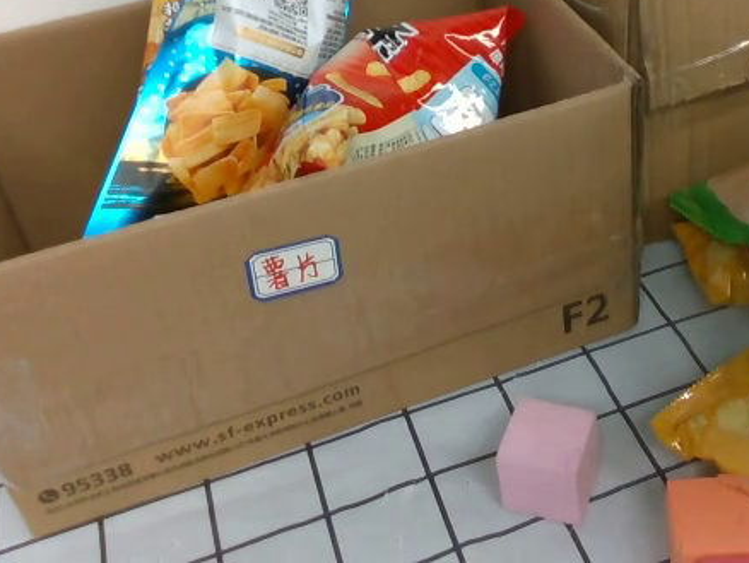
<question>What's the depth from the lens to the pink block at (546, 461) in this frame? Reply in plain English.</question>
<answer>The depth of the pink block at (546, 461) is 0.441 meters.</answer>
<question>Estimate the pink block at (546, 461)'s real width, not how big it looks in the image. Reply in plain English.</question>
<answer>To fit around the pink block at (546, 461), the fingers should spread 0.044 meters.</answer>
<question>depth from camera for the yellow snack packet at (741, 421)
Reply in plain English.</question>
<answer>Looking through the camera, the yellow snack packet at (741, 421) is about 0.452 meters away.</answer>
